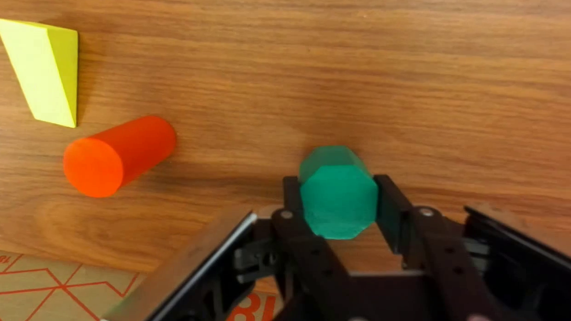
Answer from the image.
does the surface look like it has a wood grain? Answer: yes, the surface has a brown wood grain.
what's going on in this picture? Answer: a black gripper is positioned around a green block on a wood-grain surface, with an orange-red cylinder and a yellow wedge off to the left.
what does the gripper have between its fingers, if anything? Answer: there's a green block with a hexagonal top between its fingers.
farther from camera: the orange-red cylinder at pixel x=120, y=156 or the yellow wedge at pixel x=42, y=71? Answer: yellow wedge
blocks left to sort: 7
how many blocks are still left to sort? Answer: 7 blocks
